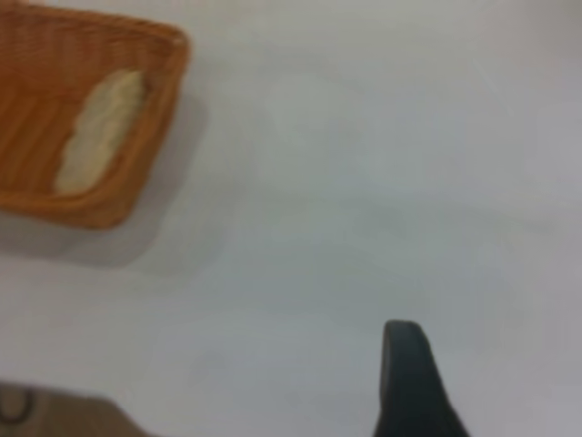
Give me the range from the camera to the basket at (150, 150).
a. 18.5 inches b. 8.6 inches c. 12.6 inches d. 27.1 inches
a
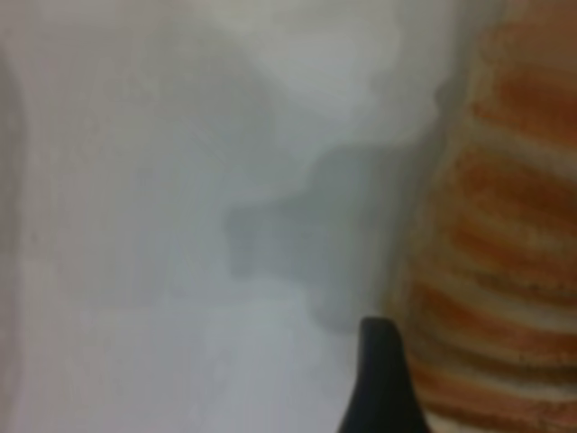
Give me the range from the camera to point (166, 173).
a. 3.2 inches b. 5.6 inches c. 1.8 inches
b
